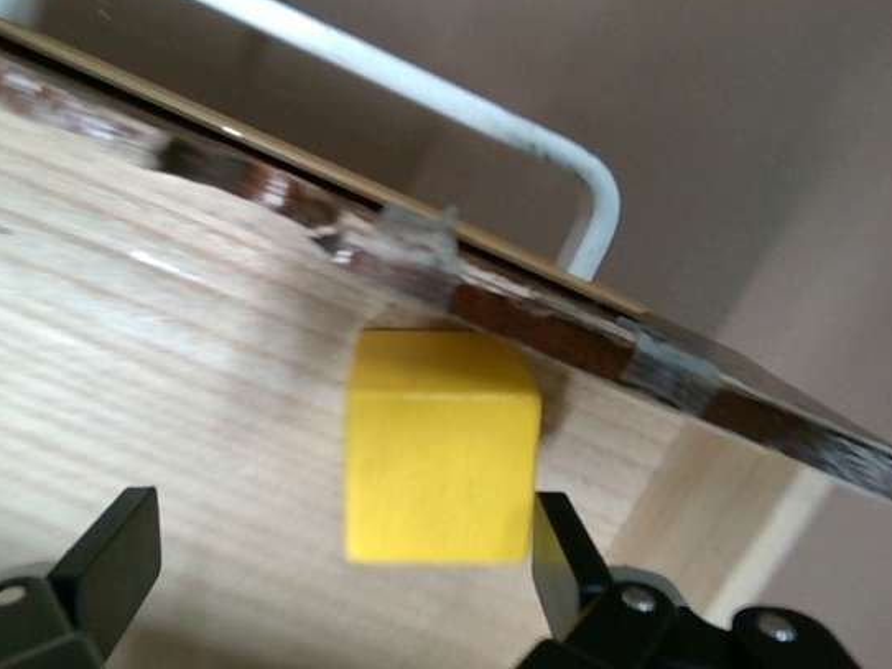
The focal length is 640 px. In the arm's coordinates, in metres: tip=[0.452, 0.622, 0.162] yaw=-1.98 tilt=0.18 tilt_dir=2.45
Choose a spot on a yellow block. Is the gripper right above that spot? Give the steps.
Yellow block: at (443, 447)
Going straight down, the gripper lands at: (352, 508)
Offset right in the image ≈ 0.023 m
Offset up in the image ≈ 0.019 m
Image right, in the arm's axes = (cos(yaw), sin(yaw)) = (cos(-1.98), sin(-1.98)) = (-0.398, -0.917)
Image up, in the arm's axes = (-sin(yaw), cos(yaw)) = (0.917, -0.398)
Move = offset right * image right + offset up * image up = 0.023 * (-0.398, -0.917) + 0.019 * (0.917, -0.398) = (0.008, -0.029) m
Goal = tip + move = (0.452, 0.622) + (0.008, -0.029) = (0.460, 0.593) m
Distance to move = sqrt(0.008^2 + (-0.029)^2) = 0.030 m
Lined up (within 0.02 m)? 0.030 >= 0.02, so no
